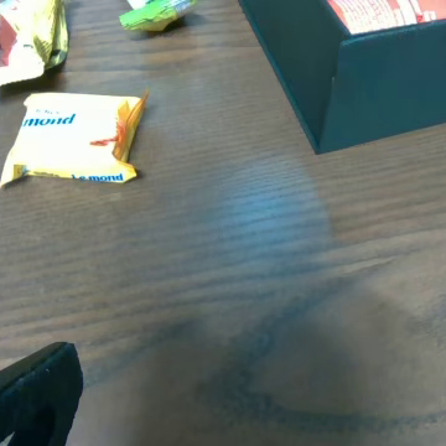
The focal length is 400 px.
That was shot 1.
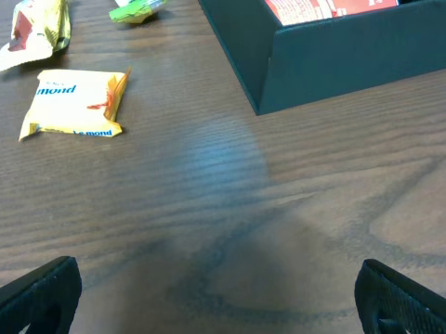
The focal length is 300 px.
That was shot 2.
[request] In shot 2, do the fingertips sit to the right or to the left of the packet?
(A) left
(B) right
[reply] (B) right
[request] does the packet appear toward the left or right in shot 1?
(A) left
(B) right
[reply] (A) left
